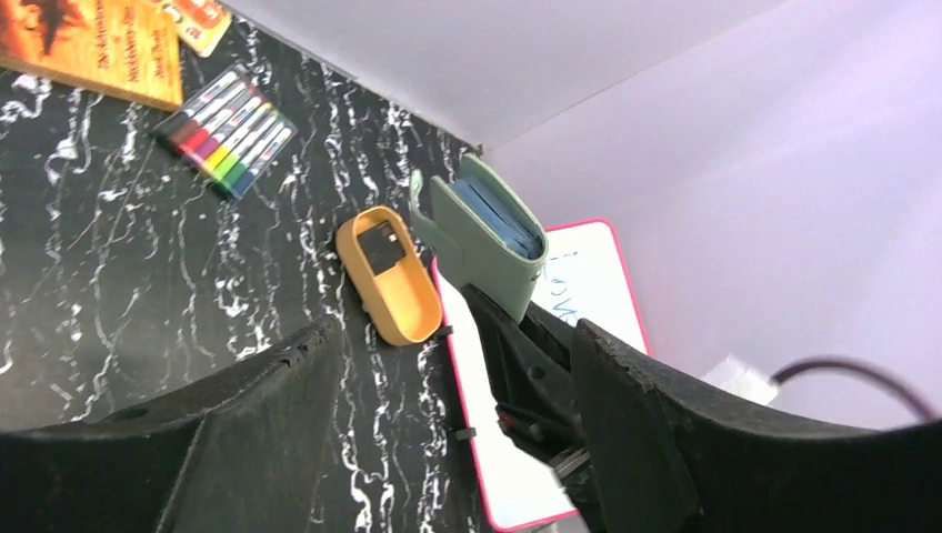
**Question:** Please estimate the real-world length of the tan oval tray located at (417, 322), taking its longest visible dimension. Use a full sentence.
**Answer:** The span of the tan oval tray located at (417, 322) along its longest direction is 19.6 centimeters.

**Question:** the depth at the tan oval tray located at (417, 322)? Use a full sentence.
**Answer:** Along the camera's viewing axis, the tan oval tray located at (417, 322) is 69.5 centimeters out.

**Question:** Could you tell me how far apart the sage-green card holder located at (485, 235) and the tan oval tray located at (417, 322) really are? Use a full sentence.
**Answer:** Between the sage-green card holder located at (485, 235) and the tan oval tray located at (417, 322), the distance is 46.1 centimeters.

